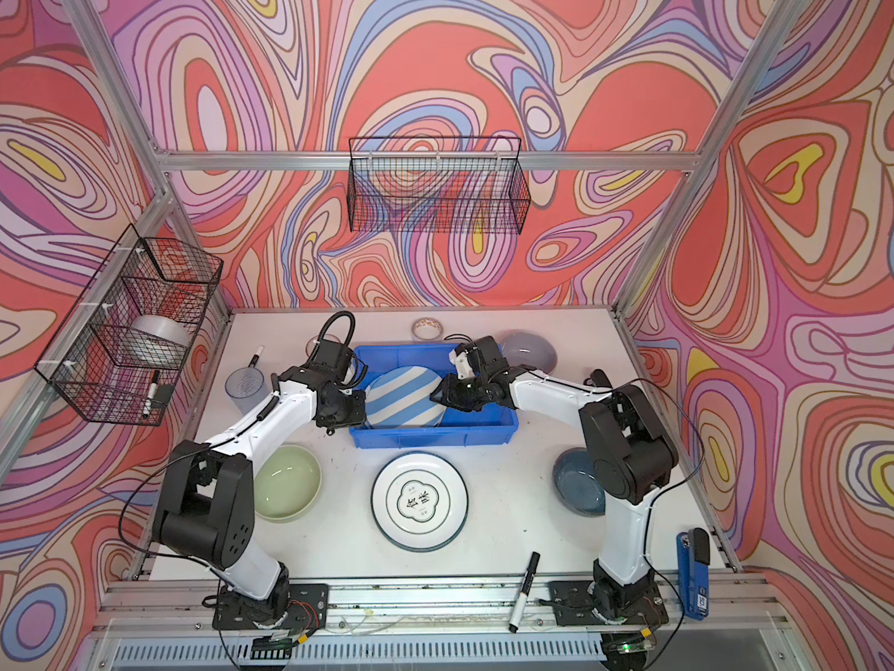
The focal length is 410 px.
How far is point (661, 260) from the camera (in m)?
1.112
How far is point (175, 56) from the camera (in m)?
0.790
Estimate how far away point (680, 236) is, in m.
1.031
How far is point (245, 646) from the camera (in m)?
0.707
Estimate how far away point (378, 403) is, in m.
1.005
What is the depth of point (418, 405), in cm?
98.3
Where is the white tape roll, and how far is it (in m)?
(150, 338), 0.706 m
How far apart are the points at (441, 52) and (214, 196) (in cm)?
60.1
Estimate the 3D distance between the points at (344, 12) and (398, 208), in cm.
40.2
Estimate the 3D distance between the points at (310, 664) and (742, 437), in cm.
91.3
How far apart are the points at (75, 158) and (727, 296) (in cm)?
126.9
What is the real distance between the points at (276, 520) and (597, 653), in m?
0.614
